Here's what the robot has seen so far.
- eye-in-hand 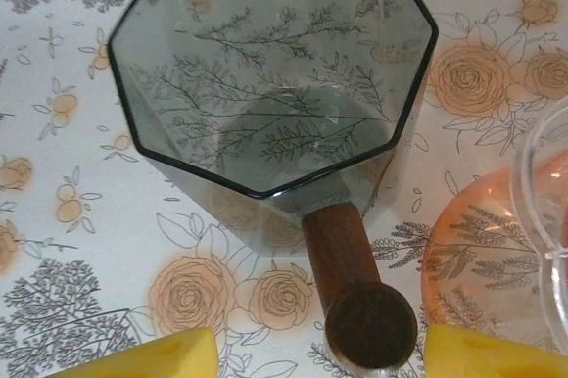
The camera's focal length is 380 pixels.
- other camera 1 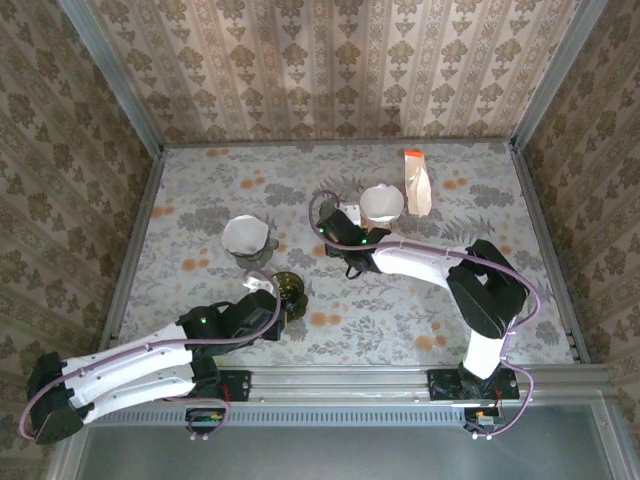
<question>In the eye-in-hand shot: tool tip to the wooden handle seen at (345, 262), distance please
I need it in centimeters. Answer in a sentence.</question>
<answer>The gap from the gripper tips to the wooden handle seen at (345, 262) is around 2.1 cm.</answer>
